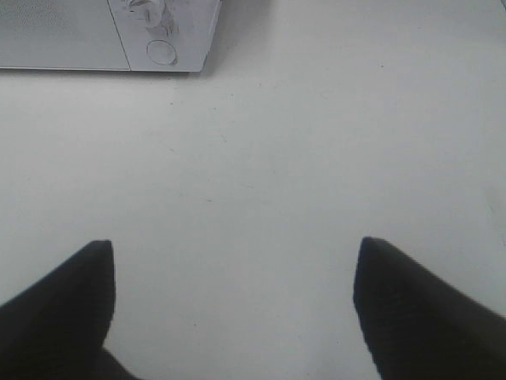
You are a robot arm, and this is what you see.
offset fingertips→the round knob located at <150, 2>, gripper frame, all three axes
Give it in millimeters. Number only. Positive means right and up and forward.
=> -79, 65, 371
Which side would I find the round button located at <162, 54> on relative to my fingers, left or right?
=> left
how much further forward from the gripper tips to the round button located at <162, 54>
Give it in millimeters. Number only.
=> 424
